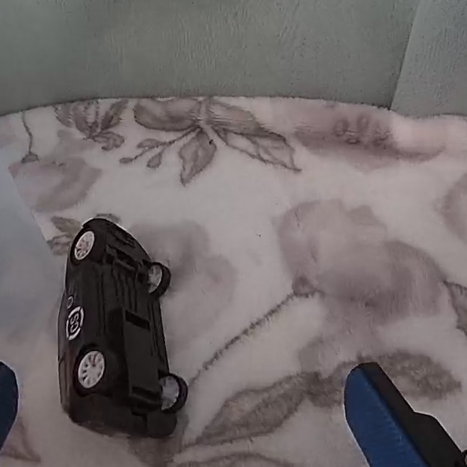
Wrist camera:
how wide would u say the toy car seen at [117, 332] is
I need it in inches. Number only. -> 1.3
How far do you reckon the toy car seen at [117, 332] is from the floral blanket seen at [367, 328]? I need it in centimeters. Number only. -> 7.6
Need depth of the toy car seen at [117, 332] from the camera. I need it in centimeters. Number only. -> 13.2
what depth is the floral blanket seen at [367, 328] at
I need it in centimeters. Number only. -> 13.1
